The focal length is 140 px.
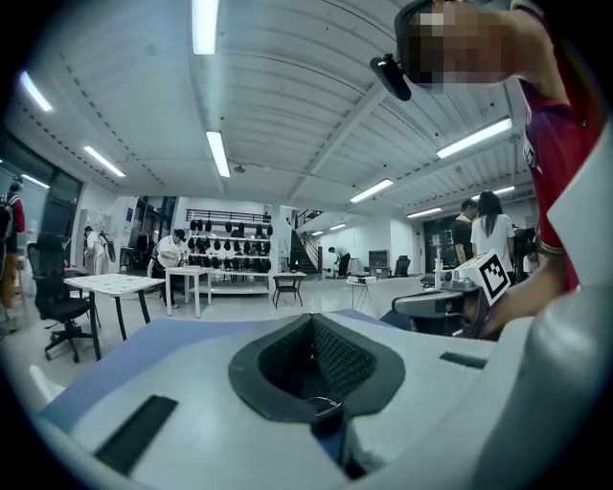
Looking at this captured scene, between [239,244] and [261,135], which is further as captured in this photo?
[239,244]

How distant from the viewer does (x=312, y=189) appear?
12.505 feet

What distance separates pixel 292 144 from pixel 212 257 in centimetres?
291.5

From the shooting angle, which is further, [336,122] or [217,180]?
[217,180]

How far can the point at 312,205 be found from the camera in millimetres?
4543

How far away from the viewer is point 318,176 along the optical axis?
3003 millimetres

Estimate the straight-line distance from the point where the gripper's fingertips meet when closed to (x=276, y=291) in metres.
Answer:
3.382

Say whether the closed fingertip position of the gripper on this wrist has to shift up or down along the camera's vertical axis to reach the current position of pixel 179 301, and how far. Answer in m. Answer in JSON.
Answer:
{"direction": "down", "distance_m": 1.138}

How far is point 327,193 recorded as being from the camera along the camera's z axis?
4101 mm

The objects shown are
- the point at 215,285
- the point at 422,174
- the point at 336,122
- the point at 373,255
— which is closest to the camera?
the point at 336,122

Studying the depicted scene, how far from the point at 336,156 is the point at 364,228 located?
361.4cm

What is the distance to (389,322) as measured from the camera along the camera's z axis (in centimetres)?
50.7

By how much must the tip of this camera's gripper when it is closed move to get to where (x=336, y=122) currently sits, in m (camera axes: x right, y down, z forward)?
(0.407, -1.793, 1.607)

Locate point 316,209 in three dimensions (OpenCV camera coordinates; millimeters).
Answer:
(279, -1098, 4593)

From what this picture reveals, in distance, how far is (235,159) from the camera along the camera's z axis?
2503 millimetres

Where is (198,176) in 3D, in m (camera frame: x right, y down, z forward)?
(-2.710, -1.655, 2.908)

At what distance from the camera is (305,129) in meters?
1.874

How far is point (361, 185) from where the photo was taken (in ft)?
11.462

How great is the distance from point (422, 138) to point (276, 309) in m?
4.050

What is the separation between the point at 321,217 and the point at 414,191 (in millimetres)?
3181

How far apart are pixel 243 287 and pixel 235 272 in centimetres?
58.8

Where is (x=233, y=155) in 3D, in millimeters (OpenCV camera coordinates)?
(-1450, -1704, 2378)

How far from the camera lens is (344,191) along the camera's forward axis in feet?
12.806

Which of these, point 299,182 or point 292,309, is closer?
point 292,309

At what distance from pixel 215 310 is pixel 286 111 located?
11.119 ft

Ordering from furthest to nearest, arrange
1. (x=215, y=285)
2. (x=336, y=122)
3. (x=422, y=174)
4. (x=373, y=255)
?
1. (x=373, y=255)
2. (x=215, y=285)
3. (x=422, y=174)
4. (x=336, y=122)

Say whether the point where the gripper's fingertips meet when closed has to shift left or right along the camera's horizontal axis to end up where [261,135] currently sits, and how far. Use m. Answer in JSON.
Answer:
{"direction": "left", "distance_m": 0.748}
